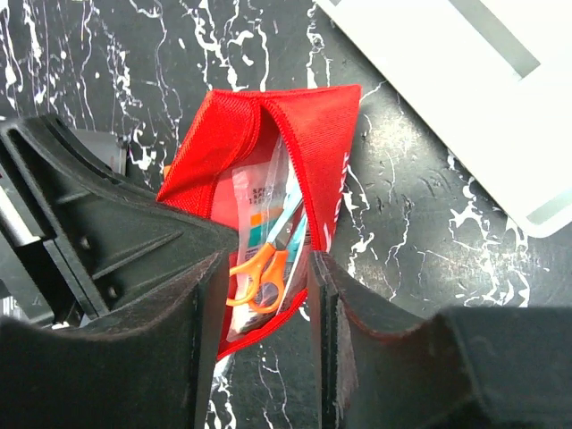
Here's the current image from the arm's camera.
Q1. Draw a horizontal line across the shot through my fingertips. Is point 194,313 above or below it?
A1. Below

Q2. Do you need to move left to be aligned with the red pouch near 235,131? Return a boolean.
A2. True

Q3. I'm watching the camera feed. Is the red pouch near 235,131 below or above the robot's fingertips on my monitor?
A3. Above

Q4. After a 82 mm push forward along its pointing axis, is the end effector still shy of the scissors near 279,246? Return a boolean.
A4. False

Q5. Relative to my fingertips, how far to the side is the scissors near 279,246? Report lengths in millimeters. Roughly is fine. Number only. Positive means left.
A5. -4

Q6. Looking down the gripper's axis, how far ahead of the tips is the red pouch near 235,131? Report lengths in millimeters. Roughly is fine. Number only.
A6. 53

